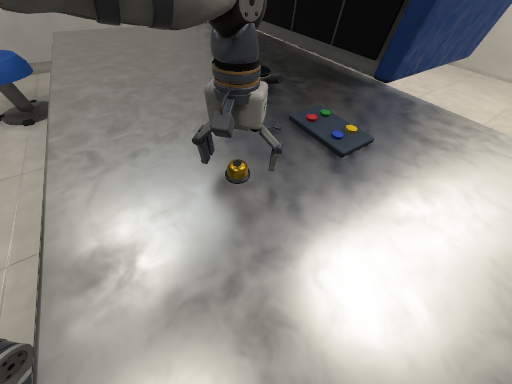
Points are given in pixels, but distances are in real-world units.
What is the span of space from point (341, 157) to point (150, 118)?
53.8 cm

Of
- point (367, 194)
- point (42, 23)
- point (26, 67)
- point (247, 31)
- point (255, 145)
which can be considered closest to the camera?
point (247, 31)

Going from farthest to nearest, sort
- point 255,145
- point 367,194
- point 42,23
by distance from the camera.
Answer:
1. point 42,23
2. point 255,145
3. point 367,194

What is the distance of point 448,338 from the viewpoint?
0.781 ft

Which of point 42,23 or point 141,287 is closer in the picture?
point 141,287

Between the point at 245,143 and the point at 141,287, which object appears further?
the point at 245,143

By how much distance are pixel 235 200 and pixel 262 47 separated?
105.9cm

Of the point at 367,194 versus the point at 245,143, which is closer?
the point at 367,194

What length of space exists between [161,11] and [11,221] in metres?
1.791

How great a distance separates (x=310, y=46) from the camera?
3.241 feet

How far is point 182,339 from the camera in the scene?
225mm

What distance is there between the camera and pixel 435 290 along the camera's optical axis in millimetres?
274

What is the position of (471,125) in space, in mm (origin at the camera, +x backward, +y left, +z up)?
(-584, -692, 213)

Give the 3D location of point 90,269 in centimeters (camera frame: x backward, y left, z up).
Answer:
(-27.0, 24.6, -11.5)

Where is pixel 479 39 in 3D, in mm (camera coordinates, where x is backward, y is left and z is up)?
(-962, -1182, 806)

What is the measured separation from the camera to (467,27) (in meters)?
0.800

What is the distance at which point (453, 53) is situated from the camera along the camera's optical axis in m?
0.903

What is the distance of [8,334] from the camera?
0.808 m

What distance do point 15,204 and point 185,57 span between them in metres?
1.502

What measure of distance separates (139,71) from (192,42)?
466mm

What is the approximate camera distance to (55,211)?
327 mm

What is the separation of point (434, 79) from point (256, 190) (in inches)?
172.71

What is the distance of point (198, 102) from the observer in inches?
23.53
